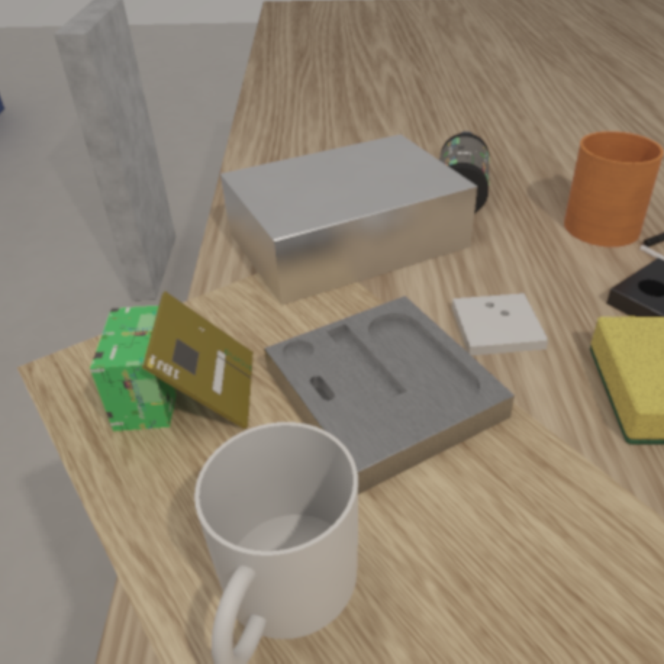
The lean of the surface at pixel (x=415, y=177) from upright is 90°.
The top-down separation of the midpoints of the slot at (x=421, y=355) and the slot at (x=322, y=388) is 8.7 centimetres.
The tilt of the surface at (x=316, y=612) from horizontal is 88°.
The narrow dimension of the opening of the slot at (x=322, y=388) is 1.0 centimetres.
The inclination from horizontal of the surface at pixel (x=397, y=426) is 0°.
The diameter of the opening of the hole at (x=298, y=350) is 2.6 centimetres.
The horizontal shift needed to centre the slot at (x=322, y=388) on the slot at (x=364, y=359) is 4.6 centimetres.
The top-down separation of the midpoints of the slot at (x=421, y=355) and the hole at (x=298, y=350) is 10.2 centimetres.
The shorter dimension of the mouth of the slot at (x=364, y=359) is 1.9 centimetres.
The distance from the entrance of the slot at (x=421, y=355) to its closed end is 0.6 centimetres.
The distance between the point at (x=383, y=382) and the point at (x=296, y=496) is 12.6 centimetres.
